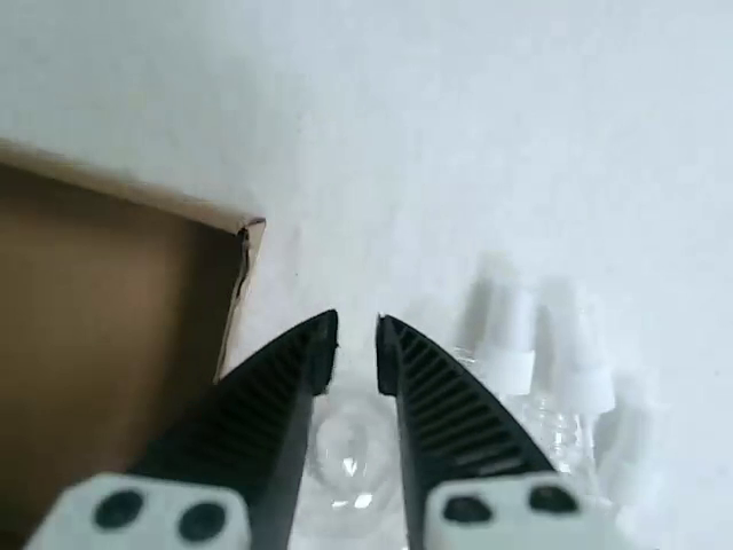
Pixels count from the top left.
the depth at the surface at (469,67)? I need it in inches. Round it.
8
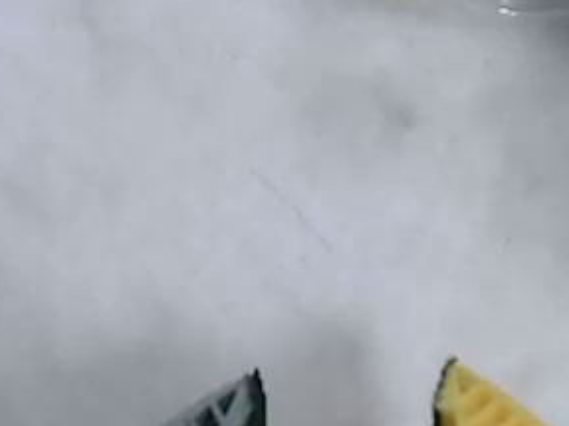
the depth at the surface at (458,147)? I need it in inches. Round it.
8
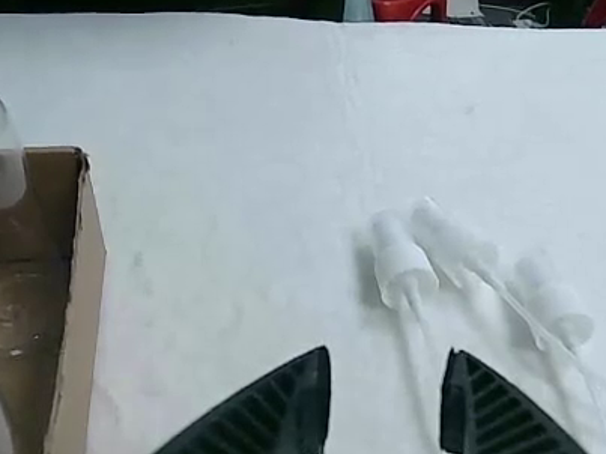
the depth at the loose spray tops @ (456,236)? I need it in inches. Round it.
13
